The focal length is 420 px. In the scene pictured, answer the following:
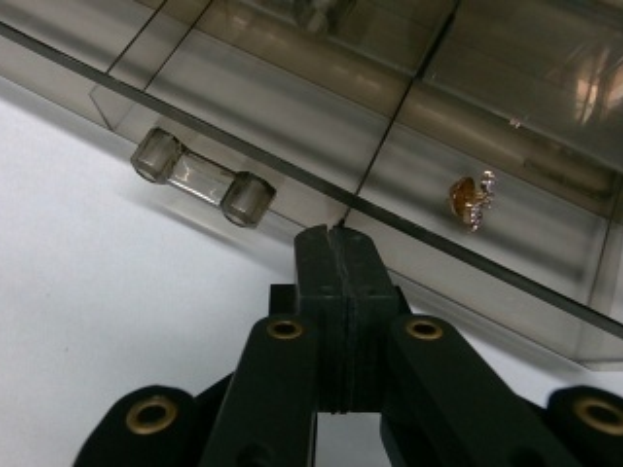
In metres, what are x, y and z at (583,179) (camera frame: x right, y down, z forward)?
(0.085, -0.017, 0.136)

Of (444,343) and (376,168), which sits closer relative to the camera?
(444,343)

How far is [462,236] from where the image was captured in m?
0.127

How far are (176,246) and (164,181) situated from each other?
0.087ft

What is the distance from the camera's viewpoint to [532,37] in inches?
3.02

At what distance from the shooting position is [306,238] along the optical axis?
9.5cm

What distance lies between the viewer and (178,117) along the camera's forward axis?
0.083m

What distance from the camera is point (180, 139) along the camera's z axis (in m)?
0.089

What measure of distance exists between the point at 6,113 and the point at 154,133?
0.221ft

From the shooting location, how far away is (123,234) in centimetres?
11.5

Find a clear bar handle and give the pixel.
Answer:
(203, 181)

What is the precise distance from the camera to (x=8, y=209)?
0.370ft

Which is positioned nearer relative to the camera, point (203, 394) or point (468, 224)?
point (203, 394)

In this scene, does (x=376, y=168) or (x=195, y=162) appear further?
(x=376, y=168)

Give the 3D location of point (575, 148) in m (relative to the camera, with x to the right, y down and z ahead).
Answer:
(0.057, -0.018, 0.093)

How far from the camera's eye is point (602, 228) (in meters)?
0.134

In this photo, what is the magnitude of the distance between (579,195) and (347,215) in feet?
0.293

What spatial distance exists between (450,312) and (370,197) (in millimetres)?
42
